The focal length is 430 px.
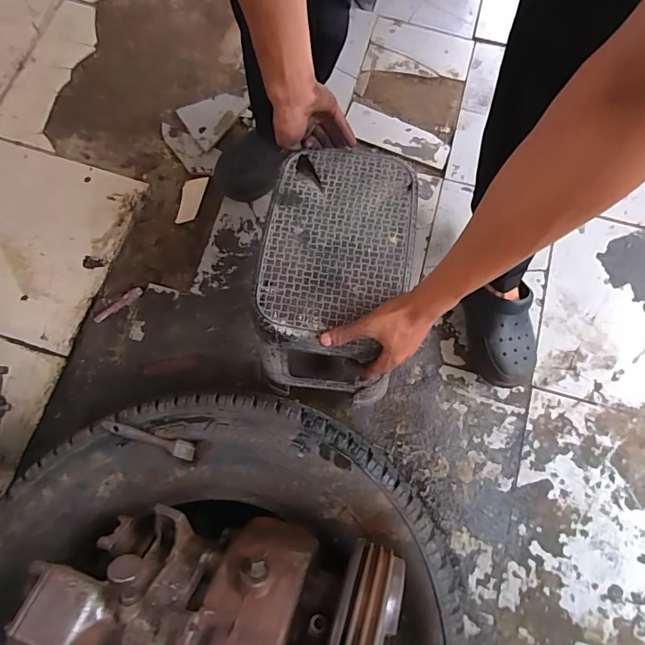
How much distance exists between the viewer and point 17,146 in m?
0.924

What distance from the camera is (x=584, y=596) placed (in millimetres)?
732

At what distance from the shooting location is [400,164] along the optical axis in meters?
0.594

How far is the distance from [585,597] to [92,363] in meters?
0.971

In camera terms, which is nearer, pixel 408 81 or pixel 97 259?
pixel 97 259

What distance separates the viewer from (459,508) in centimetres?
76.4

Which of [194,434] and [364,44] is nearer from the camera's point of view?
[194,434]

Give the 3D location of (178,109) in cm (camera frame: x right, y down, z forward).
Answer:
(-32.3, -47.8, 96.0)

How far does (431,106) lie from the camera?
3.245 feet

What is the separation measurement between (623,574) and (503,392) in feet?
1.183

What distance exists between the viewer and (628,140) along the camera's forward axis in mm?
248

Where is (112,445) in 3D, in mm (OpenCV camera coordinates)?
(-295, 174, 601)

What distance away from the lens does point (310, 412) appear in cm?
64.9

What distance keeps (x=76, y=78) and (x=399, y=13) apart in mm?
783

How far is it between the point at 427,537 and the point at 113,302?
2.258ft

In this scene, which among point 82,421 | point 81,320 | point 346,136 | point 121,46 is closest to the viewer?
point 346,136

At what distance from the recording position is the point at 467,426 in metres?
0.801

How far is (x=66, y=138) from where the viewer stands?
0.934 meters

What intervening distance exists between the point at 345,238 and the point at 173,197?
20.71 inches

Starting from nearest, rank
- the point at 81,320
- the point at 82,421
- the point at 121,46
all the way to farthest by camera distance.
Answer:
the point at 82,421, the point at 81,320, the point at 121,46

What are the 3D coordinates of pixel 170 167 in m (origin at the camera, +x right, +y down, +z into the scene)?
(-0.332, -0.337, 0.932)

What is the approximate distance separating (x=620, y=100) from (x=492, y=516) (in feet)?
2.351

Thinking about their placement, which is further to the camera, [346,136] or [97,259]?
[97,259]
